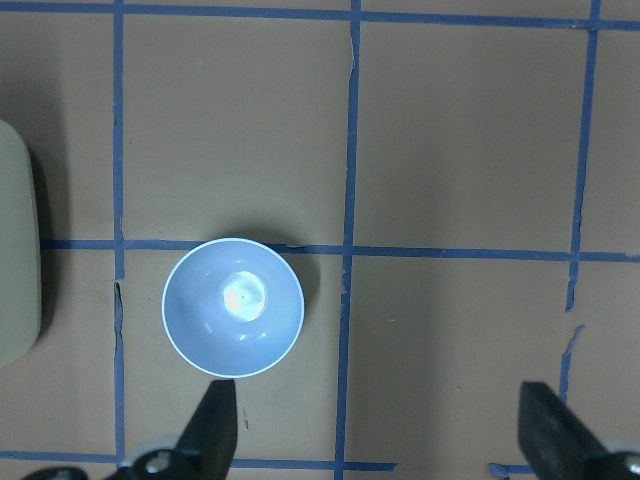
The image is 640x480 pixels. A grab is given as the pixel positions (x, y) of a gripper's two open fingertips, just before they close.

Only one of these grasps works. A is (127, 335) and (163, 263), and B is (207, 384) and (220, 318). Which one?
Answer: B

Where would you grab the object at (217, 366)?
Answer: [[241, 304], [298, 350]]

